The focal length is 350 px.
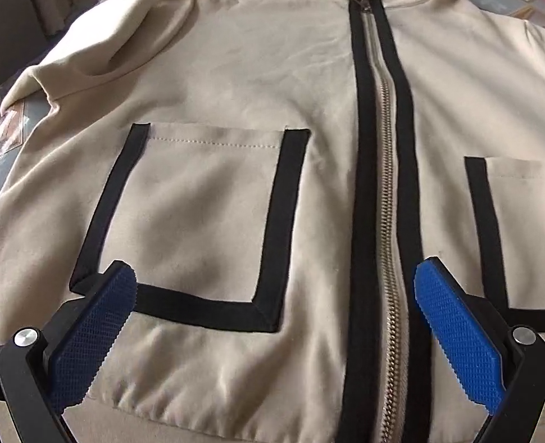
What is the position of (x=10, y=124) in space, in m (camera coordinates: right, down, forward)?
(-0.234, -0.075, 0.233)

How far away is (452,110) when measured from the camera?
22.5 centimetres

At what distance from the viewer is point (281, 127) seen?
21.3 cm

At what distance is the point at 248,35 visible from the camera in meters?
0.28

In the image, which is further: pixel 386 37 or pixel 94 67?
pixel 386 37

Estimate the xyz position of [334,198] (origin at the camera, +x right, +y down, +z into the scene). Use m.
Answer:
(0.034, -0.012, 0.184)

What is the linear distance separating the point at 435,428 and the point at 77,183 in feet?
0.78

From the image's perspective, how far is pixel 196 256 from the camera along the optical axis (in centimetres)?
17.2

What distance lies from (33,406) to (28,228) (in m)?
0.16

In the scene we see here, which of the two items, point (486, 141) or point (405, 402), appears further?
point (486, 141)

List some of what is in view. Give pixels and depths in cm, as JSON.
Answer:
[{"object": "cream jacket", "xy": [268, 113], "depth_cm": 22.2}]

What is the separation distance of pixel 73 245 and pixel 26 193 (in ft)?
0.19

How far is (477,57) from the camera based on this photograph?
0.25 m

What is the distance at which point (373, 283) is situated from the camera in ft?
0.52

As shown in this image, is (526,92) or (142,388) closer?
(142,388)

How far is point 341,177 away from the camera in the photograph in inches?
7.58

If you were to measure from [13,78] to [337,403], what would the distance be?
1484 mm

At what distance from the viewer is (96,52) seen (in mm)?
230
